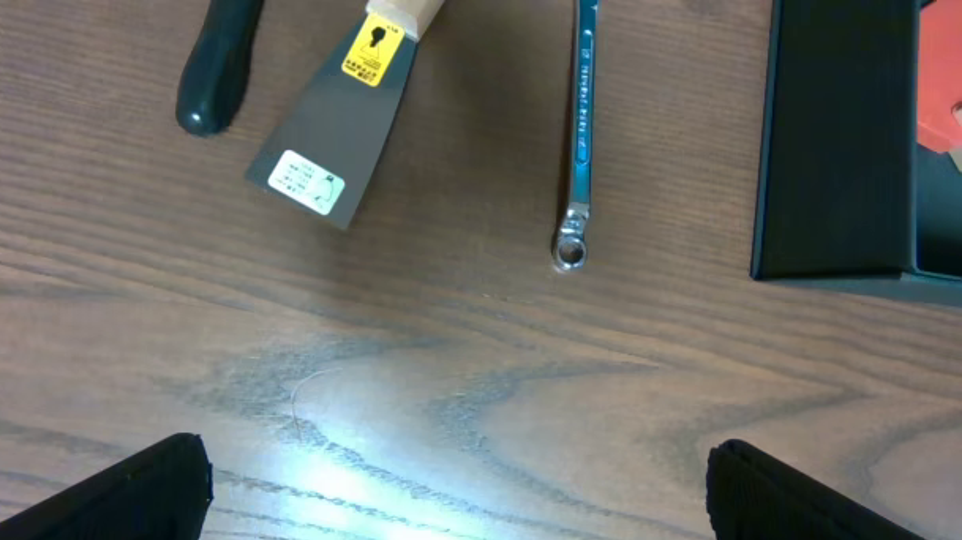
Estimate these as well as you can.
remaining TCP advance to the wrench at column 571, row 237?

0.153m

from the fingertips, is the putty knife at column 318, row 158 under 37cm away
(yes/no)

yes

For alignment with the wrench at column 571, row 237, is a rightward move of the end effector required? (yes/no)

yes

